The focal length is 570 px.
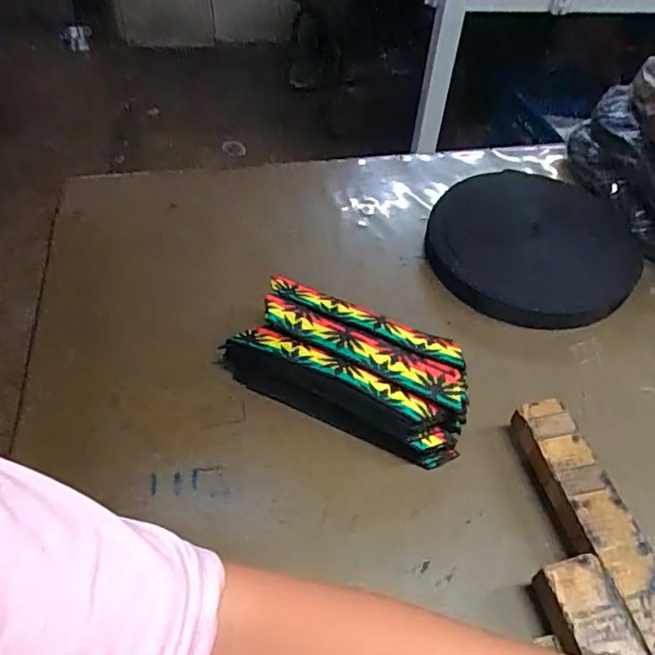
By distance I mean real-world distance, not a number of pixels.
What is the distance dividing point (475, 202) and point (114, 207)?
52.5 cm

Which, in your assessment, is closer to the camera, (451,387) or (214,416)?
(451,387)

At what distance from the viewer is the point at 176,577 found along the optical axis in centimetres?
23.1

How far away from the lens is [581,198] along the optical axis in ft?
2.15

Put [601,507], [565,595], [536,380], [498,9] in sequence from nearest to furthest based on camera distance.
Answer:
[565,595] < [601,507] < [536,380] < [498,9]

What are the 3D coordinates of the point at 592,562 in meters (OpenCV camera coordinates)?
(0.164, 0.146, 0.351)

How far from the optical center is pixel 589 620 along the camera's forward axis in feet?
1.08

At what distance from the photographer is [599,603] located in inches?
13.23

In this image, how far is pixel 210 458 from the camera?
43.1 centimetres

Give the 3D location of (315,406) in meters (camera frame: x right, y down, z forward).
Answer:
(-0.010, 0.064, 0.455)

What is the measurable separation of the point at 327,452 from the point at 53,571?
25.5 centimetres

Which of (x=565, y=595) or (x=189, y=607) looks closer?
(x=189, y=607)

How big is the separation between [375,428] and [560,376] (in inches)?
7.39

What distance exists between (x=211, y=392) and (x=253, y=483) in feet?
0.32

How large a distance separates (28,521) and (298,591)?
118 mm

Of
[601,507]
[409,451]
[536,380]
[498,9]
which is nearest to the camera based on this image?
[601,507]

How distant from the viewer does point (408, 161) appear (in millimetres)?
723

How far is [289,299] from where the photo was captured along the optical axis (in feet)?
1.56

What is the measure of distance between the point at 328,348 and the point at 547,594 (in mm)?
219

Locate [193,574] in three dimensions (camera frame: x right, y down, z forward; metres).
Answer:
(-0.056, 0.104, 0.237)

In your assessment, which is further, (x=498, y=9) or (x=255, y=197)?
(x=498, y=9)

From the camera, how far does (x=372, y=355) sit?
43.0cm

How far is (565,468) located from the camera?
398 millimetres
